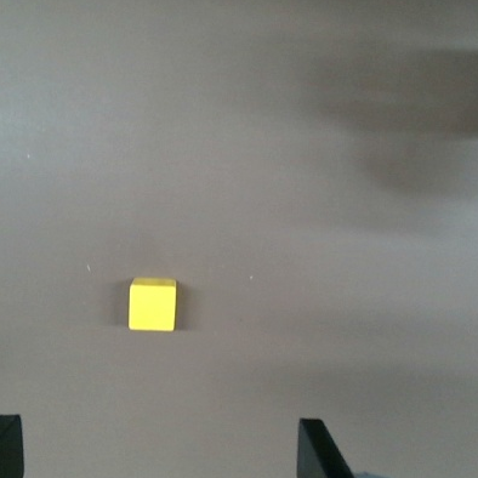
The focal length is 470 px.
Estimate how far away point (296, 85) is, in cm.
52.6
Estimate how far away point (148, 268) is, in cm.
55.5
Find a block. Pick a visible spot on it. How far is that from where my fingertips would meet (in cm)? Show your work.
Where the fingertips would meet: at (165, 430), depth ≈ 16.4 cm
Block: at (153, 294), depth ≈ 50.9 cm
Forward = object depth - fingertip depth = 50.9 - 16.4 = 34.5 cm
Right of the fingertips ≈ -3.5 cm
Down from the fingertips ≈ -2.2 cm
Total distance = √(forward² + right² + down²) = √(34.5² + (-3.5)² + (-2.2)²) = 34.7 cm
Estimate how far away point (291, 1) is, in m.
0.514
